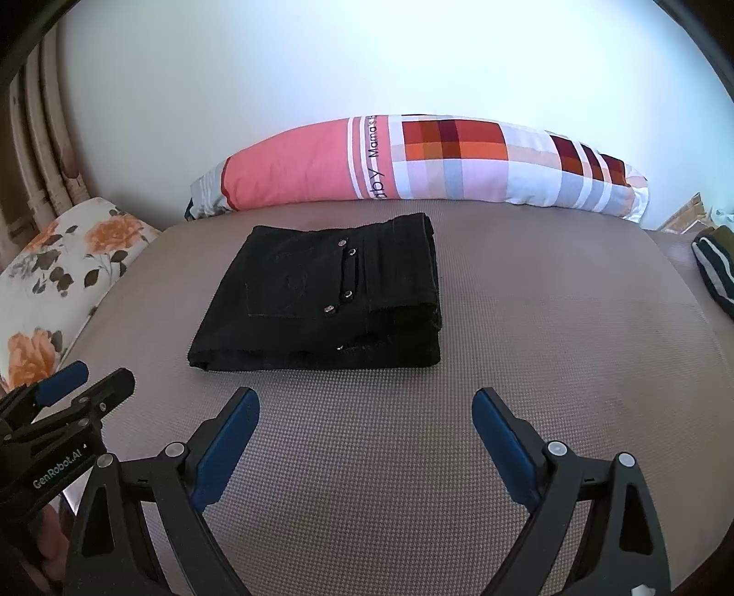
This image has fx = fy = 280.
Comparing how far the point at (540, 298) and the point at (225, 449) are from the camera, the nearer is the point at (225, 449).
When the point at (557, 135) and the point at (275, 529) are compared by camera distance, the farther is the point at (557, 135).
The picture puts the point at (490, 536) at a depth of 138 mm.
The estimated depth of the point at (241, 476) from the camera is 190 mm.
The camera is separated from the point at (240, 283) by 327 mm.
